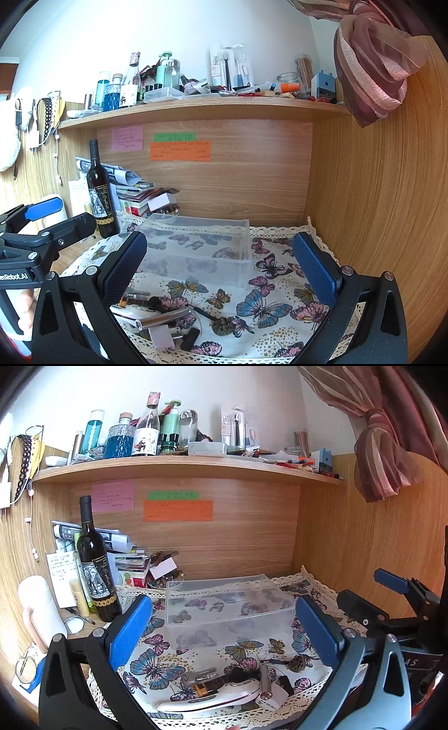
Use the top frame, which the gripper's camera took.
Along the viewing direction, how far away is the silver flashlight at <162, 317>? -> 18.0 centimeters
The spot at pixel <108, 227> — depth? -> 41.9 centimeters
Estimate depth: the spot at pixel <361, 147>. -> 22.7 centimeters
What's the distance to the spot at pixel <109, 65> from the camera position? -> 45.9 centimeters
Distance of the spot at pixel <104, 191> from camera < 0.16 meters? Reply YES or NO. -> NO
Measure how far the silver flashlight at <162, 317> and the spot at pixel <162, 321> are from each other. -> 0.6 centimeters
